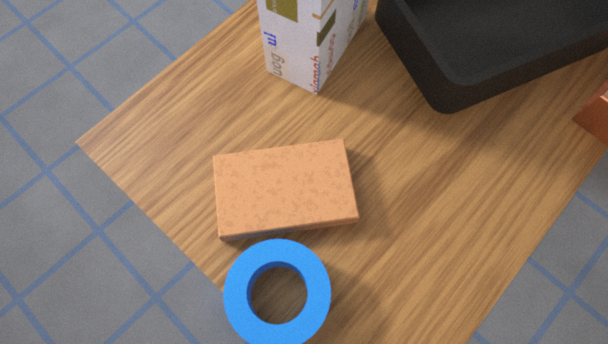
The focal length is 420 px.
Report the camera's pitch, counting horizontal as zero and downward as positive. 69°.
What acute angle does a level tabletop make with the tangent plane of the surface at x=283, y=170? 0°.
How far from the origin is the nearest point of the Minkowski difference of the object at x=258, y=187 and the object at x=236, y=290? 0.007 metres.
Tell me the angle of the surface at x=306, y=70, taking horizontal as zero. 90°.
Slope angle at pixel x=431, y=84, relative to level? 90°.
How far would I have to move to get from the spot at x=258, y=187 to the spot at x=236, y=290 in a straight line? 0.060 metres.
